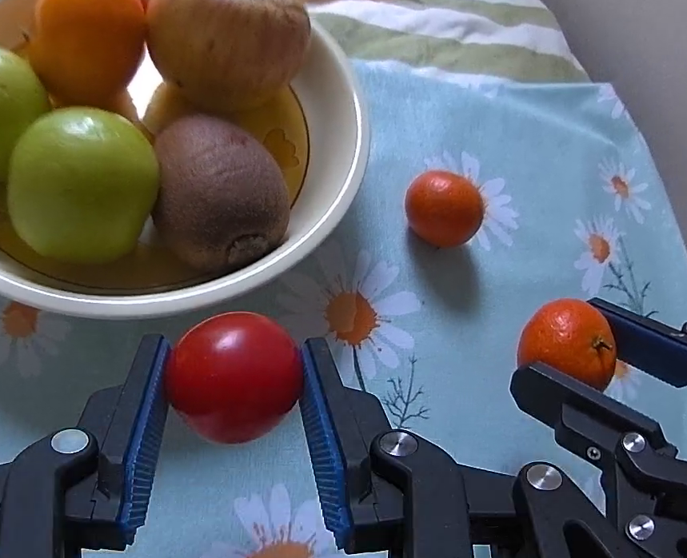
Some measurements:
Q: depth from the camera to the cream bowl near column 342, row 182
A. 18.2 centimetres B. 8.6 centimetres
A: A
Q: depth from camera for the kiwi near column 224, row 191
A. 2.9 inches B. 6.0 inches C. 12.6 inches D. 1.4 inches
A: B
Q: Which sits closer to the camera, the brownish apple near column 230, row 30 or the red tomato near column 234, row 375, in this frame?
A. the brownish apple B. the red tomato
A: B
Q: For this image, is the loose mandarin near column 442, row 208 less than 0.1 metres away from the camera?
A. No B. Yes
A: A
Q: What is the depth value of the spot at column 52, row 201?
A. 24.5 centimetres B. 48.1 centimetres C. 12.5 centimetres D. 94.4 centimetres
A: C
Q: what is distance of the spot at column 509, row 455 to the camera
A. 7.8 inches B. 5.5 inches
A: A
